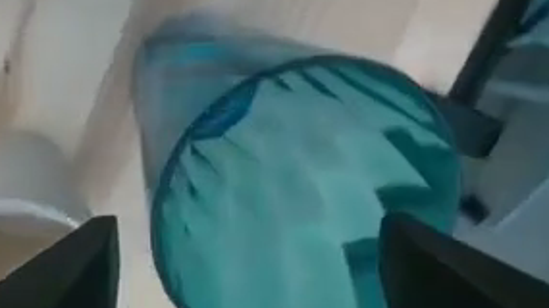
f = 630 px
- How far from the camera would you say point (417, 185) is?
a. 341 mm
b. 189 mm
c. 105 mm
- b
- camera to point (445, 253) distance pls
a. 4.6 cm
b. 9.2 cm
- b
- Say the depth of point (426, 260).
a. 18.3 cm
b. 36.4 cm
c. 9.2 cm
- c
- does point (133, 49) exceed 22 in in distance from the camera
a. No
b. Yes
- a
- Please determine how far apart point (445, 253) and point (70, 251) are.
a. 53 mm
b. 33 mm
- a
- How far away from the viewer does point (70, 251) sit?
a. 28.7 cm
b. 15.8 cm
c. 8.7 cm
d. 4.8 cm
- c
